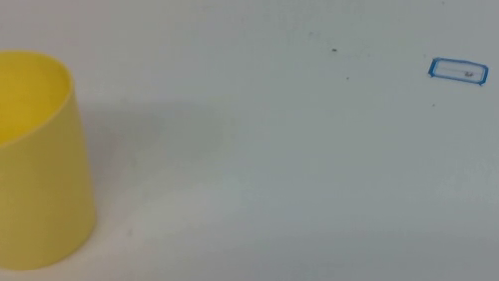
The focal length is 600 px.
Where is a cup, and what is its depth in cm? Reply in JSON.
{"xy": [38, 167], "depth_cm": 24.6}
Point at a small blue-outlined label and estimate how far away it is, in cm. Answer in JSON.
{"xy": [457, 70], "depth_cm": 39.4}
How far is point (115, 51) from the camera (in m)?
0.422
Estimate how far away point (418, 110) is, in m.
0.364
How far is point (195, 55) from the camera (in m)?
0.416
